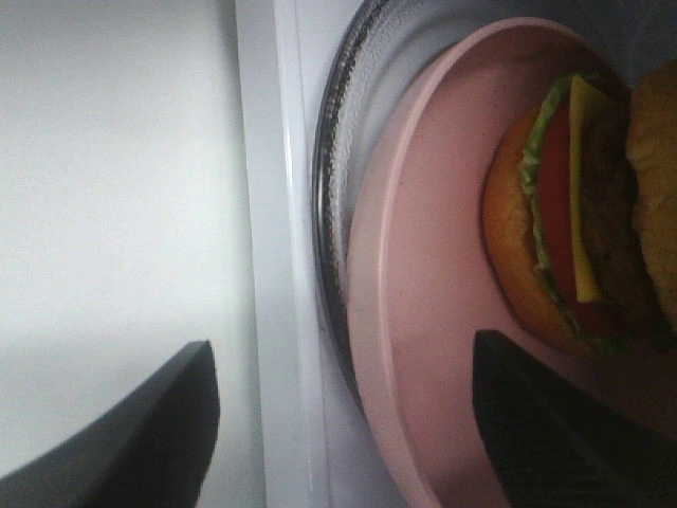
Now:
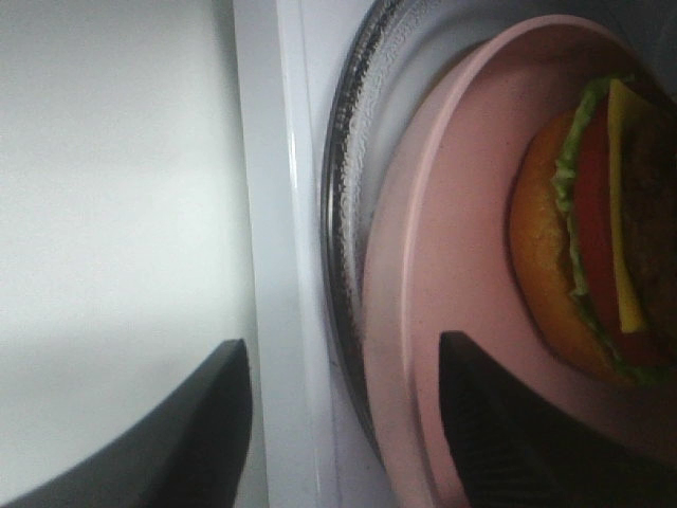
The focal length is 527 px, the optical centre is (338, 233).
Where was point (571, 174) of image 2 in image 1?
[536, 161]
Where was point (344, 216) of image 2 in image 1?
[332, 196]
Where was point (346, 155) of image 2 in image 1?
[335, 141]
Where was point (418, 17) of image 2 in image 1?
[401, 18]
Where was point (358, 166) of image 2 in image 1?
[345, 152]
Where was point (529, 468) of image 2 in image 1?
on the gripper
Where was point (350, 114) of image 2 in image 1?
[339, 105]
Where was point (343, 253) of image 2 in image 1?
[331, 229]
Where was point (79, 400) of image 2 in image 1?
[95, 359]
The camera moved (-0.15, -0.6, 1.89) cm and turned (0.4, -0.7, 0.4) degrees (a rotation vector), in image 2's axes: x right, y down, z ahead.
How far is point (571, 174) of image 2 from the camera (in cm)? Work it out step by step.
Same point in image 1: (536, 161)
Lens distortion: small
With the camera's turn undone = (536, 161) rotated by (-0.4, 0.7, -0.4) degrees = (543, 163)
Parallax in x = 543 - 571 = -28 px
Pixels from centre = 543 - 338 = 205 px
Depth = (focal length * move right - pixels from centre * move ahead) / parallax = (527 * (-0.15) - 205 * 1.89) / (-28) = (-79.05 - 387.45) / (-28) = -466.5 / (-28) = 16.7 cm
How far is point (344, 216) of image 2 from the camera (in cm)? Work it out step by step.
Same point in image 1: (332, 196)
Lens distortion: small
With the camera's turn undone = (332, 196) rotated by (-0.4, 0.7, -0.4) degrees = (338, 200)
Parallax in y = 200 - 216 = -16 px
Pixels from centre = 200 - 233 = -33 px
Depth = (focal length * move down - pixels from centre * move ahead) / parallax = (527 * (-0.6) - (-33) * 1.89) / (-16) = (-316.2 - (-62.37)) / (-16) = -253.83 / (-16) = 15.9 cm
